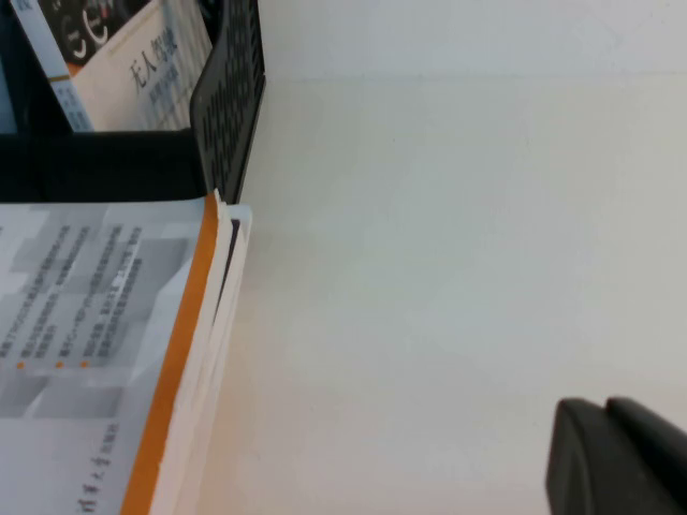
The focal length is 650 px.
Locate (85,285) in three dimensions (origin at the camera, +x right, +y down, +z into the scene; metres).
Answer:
(-0.103, 0.006, 0.264)

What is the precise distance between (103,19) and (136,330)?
7.29 inches

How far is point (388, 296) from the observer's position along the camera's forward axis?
373mm

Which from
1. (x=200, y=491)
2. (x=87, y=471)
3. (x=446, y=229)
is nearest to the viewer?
(x=87, y=471)

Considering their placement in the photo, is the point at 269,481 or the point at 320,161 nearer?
the point at 269,481

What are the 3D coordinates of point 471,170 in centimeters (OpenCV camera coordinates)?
(9.5, -7.5, 47.7)

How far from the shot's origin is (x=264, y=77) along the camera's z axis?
0.589 metres

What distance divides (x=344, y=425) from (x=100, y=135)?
0.615 ft

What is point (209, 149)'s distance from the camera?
0.363 m

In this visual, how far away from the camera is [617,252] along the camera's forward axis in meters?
0.402

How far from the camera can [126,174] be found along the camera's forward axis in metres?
0.342

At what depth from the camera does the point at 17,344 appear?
0.242m

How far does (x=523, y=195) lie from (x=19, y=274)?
31.9cm

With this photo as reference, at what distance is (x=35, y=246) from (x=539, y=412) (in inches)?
9.50

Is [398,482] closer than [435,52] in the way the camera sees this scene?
Yes

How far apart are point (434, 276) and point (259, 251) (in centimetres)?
11.0

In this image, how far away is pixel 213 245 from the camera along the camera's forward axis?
279 mm

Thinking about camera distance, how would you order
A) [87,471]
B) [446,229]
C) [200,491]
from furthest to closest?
[446,229]
[200,491]
[87,471]

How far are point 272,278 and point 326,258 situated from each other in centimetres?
3.7

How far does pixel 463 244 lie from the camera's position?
1.345 ft

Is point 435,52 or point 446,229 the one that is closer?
point 446,229

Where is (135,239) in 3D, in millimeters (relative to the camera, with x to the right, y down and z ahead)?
(-90, -14, 285)

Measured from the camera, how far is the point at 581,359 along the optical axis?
337mm
